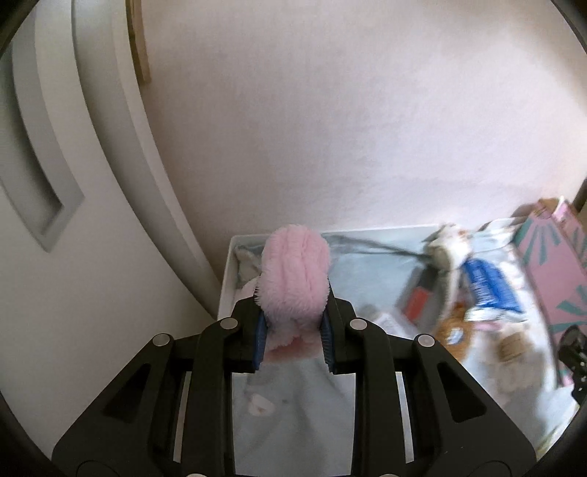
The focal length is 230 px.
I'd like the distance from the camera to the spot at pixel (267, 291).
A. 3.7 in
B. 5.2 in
A
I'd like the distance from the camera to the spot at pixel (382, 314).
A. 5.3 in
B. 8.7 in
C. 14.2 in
B
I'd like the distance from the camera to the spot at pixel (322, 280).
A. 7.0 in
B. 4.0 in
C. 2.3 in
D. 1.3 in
B
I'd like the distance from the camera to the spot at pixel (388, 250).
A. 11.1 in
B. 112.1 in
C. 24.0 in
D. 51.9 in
A
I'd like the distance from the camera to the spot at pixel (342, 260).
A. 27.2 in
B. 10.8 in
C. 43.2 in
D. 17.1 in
B
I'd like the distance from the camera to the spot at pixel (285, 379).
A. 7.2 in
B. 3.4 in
A
